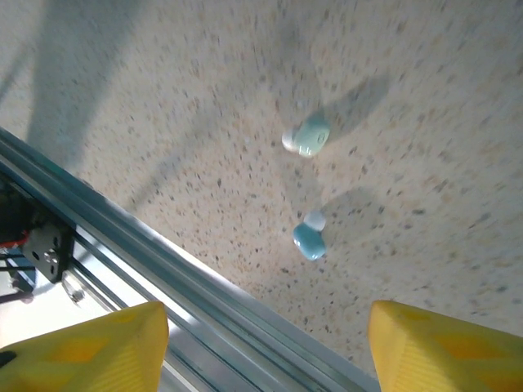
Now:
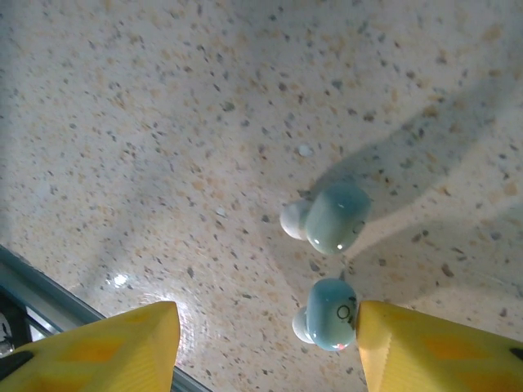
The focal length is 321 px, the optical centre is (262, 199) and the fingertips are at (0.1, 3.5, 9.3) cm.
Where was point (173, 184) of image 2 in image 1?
[220, 124]
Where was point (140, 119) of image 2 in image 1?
[206, 84]
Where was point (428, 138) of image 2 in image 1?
[360, 98]
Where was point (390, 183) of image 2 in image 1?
[340, 122]
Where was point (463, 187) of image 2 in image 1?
[373, 123]
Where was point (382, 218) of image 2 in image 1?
[335, 141]
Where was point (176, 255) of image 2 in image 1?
[211, 171]
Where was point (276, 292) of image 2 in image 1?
[272, 191]
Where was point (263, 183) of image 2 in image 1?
[275, 122]
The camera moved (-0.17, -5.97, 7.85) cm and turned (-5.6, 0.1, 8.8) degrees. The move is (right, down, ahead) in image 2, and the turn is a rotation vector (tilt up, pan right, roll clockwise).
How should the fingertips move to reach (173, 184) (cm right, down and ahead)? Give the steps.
Same point in image 1: (220, 124)
Lens distortion: small
Without the rotation = (220, 124) rotated by (5.6, -0.1, -8.8) degrees = (205, 98)
Parallax in y = 98 - 184 = -86 px
Pixels from centre = 98 - 199 = -101 px
Depth = (focal length * move down - pixels from centre * move ahead) / parallax = (321 * (-5.97) - (-101) * 7.85) / (-86) = (-1916.37 - (-792.85)) / (-86) = -1123.52 / (-86) = 13.1 cm
Right of the camera = (x - centre x) * depth / focal length = (173 - 262) * 13.1 / 321 = -3.6 cm
Down from the camera = (y - centre y) * depth / focal length = (184 - 199) * 13.1 / 321 = -0.6 cm
From the fingertips = (right, down, depth) - fingertips = (-3.6, -0.6, 13.1) - (0.1, 3.5, 9.3) = (-3.7, -4.1, 3.8) cm
If I closed now, would that point be between the fingertips? no
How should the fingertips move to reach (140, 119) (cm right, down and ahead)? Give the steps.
Same point in image 1: (206, 84)
Lens distortion: small
Without the rotation = (206, 84) rotated by (5.6, -0.1, -8.8) degrees = (183, 58)
Parallax in y = 58 - 119 = -61 px
Pixels from centre = 58 - 199 = -141 px
Depth = (focal length * move down - pixels from centre * move ahead) / parallax = (321 * (-5.97) - (-141) * 7.85) / (-61) = (-1916.37 - (-1106.85)) / (-61) = -809.52 / (-61) = 13.3 cm
Right of the camera = (x - centre x) * depth / focal length = (140 - 262) * 13.3 / 321 = -5.1 cm
Down from the camera = (y - centre y) * depth / focal length = (119 - 199) * 13.3 / 321 = -3.3 cm
From the fingertips = (right, down, depth) - fingertips = (-5.1, -3.3, 13.3) - (0.1, 3.5, 9.3) = (-5.2, -6.8, 4.0) cm
If I closed now, would that point be between the fingertips? no
